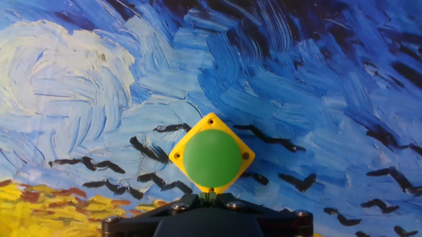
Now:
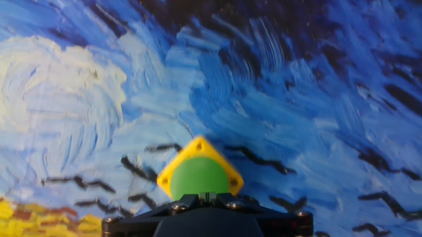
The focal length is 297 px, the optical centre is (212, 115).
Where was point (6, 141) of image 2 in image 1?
[14, 126]
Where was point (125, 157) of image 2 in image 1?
[134, 137]
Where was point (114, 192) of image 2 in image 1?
[123, 172]
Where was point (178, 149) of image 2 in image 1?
[187, 130]
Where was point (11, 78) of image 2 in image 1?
[18, 62]
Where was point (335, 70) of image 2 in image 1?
[342, 48]
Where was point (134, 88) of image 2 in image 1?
[142, 70]
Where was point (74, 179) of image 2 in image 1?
[82, 160]
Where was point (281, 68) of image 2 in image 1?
[290, 48]
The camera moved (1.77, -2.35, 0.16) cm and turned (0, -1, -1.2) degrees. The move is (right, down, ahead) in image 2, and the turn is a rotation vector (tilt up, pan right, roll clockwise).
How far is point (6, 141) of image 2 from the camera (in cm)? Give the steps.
Match in image 1: (14, 126)
Lens distortion: small
Without the rotation = (14, 126) rotated by (0, 1, 1.2) degrees = (21, 122)
Parallax in y = 122 - 141 = -19 px
Pixels from centre = 122 - 115 = 7 px
Depth = (focal length * move down - pixels from centre * move ahead) / parallax = (297 * (-2.35) - 7 * 0.16) / (-19) = (-697.95 - 1.12) / (-19) = -699.07 / (-19) = 36.8 cm
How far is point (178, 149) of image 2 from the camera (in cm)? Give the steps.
Match in image 1: (187, 130)
Lens distortion: small
Without the rotation = (187, 130) rotated by (0, 1, 1.2) degrees = (192, 130)
Parallax in y = 130 - 149 = -19 px
Pixels from centre = 130 - 115 = 15 px
Depth = (focal length * move down - pixels from centre * move ahead) / parallax = (297 * (-2.35) - 15 * 0.16) / (-19) = (-697.95 - 2.4) / (-19) = -700.35 / (-19) = 36.9 cm
